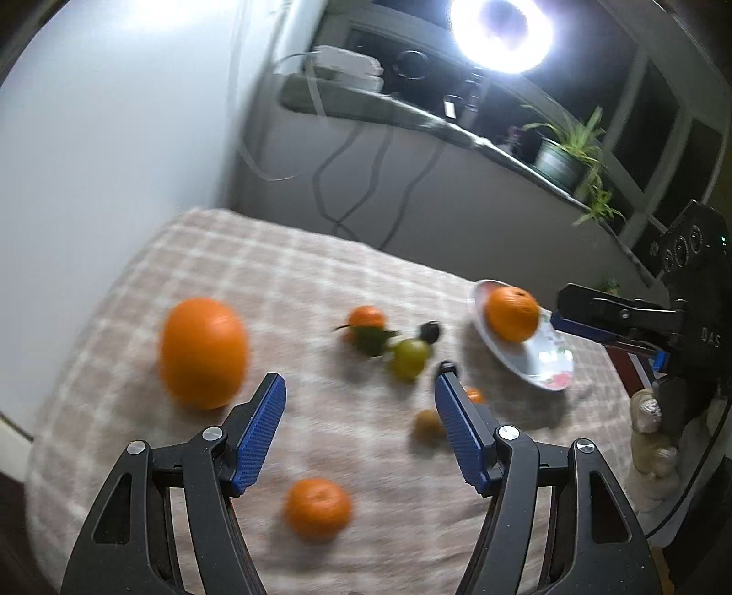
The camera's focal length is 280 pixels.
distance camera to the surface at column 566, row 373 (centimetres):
28.2
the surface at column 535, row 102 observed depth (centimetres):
94.2
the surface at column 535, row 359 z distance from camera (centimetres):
32.1
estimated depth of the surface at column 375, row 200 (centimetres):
59.9
